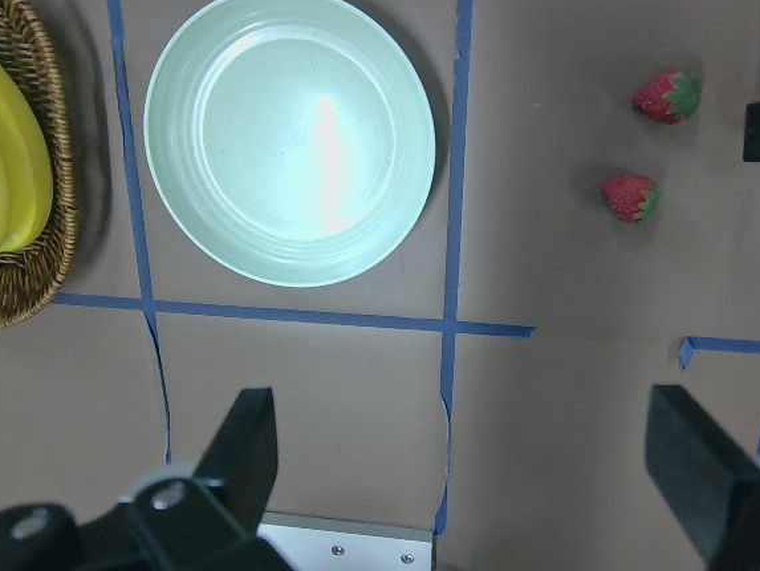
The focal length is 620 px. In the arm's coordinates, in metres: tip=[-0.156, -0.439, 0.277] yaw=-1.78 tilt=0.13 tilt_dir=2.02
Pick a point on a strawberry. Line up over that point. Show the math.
Strawberry: at (667, 98)
Spot straight below the gripper: (481, 192)
Error right in the picture ≈ 0.109 m
Error up in the picture ≈ 0.063 m
Picture right, in the arm's axes = (cos(yaw), sin(yaw)) = (cos(-1.78), sin(-1.78)) = (-0.208, -0.978)
Picture up, in the arm's axes = (-sin(yaw), cos(yaw)) = (0.978, -0.208)
Move = error right × picture right + error up × picture up = 0.109 × (-0.208, -0.978) + 0.063 × (0.978, -0.208) = (0.039, -0.120) m
Goal = tip + move = (-0.156, -0.439) + (0.039, -0.120) = (-0.117, -0.559) m
Distance to move = √(0.039² + (-0.120)²) = 0.126 m
Lined up before the move (within 0.02 m)? 0.126 ≥ 0.02, so no
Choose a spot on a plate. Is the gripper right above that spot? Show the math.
Plate: at (291, 126)
Spot straight below the gripper: (481, 192)
Error right in the picture ≈ -0.127 m
Error up in the picture ≈ 0.047 m
Picture right, in the arm's axes = (cos(yaw), sin(yaw)) = (cos(-1.78), sin(-1.78)) = (-0.208, -0.978)
Picture up, in the arm's axes = (-sin(yaw), cos(yaw)) = (0.978, -0.208)
Move = error right × picture right + error up × picture up = -0.127 × (-0.208, -0.978) + 0.047 × (0.978, -0.208) = (0.072, 0.114) m
Goal = tip + move = (-0.156, -0.439) + (0.072, 0.114) = (-0.084, -0.325) m
Distance to move = √(0.072² + 0.114²) = 0.135 m
Lined up (within 0.02 m)? 0.135 ≥ 0.02, so no
